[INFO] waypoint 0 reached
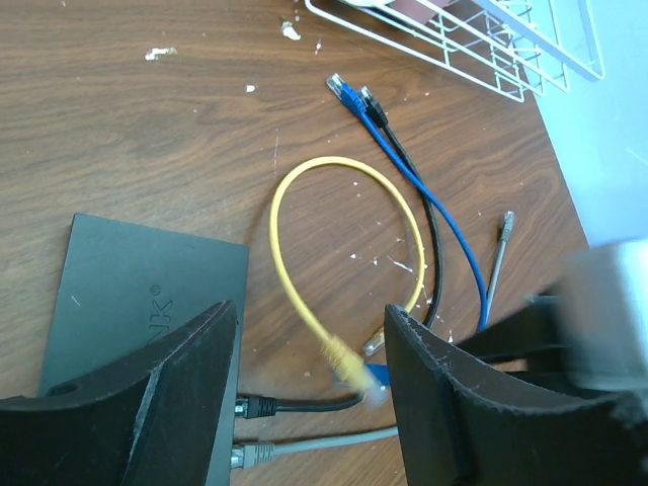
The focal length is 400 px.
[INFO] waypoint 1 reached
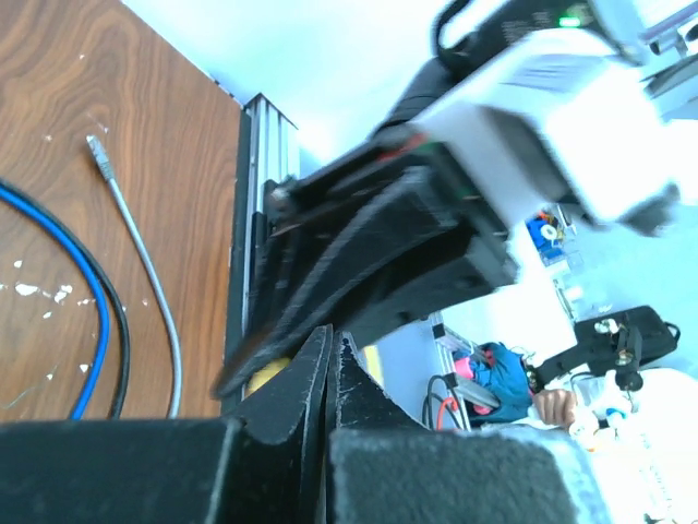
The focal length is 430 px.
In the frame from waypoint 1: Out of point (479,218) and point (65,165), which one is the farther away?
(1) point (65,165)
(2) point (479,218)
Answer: (1)
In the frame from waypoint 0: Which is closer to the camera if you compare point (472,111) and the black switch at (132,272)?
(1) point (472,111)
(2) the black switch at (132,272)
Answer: (2)
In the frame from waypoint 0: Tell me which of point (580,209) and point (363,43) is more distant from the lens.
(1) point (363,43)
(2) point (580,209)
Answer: (2)
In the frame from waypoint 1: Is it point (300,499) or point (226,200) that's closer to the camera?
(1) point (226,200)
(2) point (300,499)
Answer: (2)
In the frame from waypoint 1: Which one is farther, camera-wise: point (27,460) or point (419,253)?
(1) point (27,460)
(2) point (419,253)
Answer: (2)
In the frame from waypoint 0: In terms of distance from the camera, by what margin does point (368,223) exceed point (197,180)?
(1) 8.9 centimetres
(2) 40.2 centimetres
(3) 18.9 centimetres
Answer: (1)
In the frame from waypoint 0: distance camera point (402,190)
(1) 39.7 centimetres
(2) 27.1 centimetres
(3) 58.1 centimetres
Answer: (1)
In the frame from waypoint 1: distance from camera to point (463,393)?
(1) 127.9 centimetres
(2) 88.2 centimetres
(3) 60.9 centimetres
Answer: (2)
